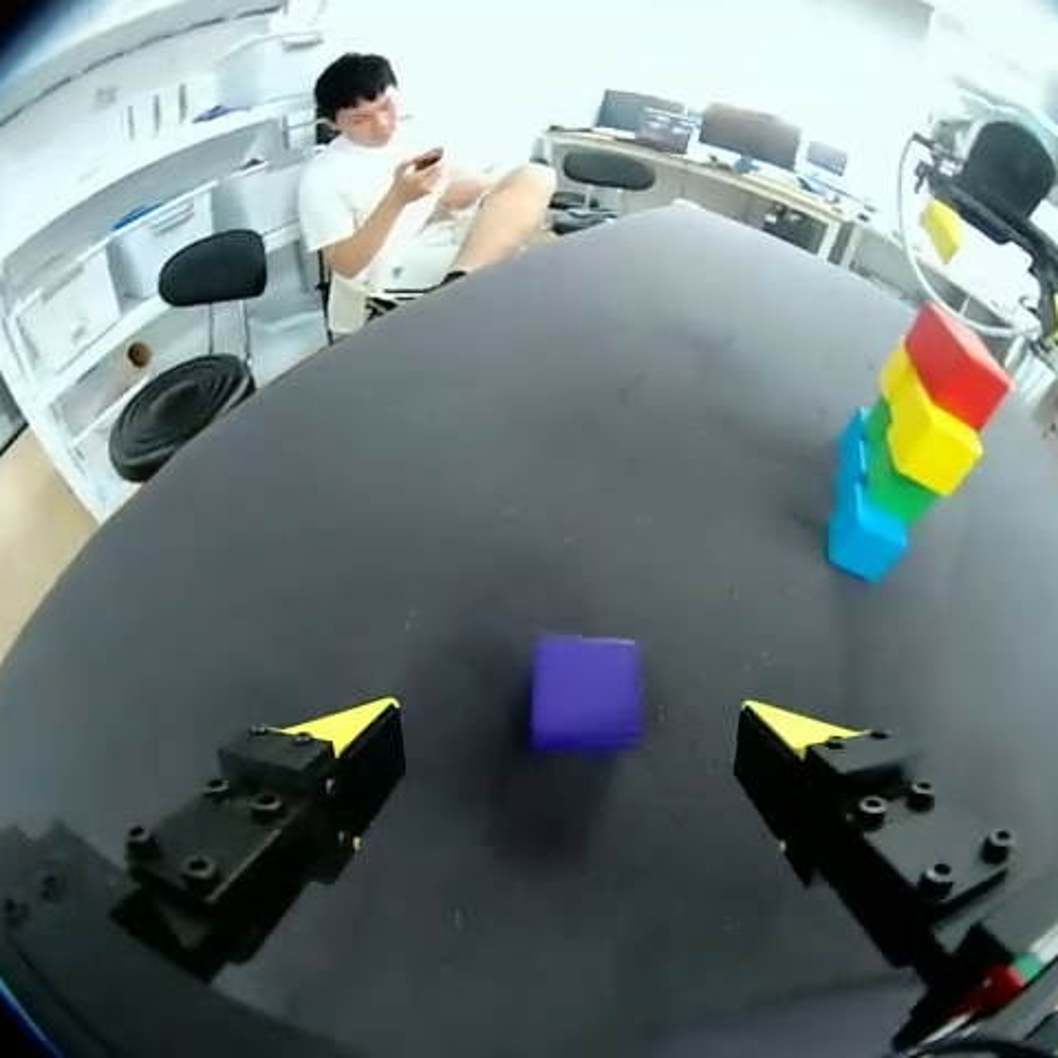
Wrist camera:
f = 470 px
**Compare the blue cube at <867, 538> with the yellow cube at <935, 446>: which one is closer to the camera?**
the yellow cube

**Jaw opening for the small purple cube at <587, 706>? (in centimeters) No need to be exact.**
3 cm

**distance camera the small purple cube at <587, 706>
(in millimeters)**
124 mm

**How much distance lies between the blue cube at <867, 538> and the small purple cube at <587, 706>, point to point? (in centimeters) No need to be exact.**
15 cm

